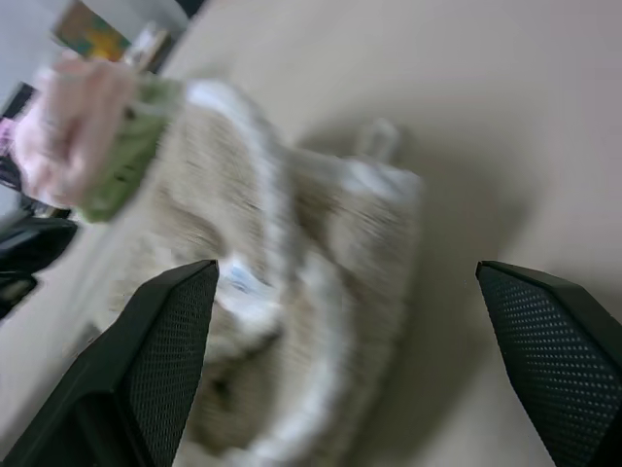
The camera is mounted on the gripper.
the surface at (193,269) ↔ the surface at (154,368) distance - 30 mm
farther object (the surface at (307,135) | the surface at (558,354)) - the surface at (307,135)
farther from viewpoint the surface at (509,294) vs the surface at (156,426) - the surface at (509,294)
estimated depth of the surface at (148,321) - 65 mm
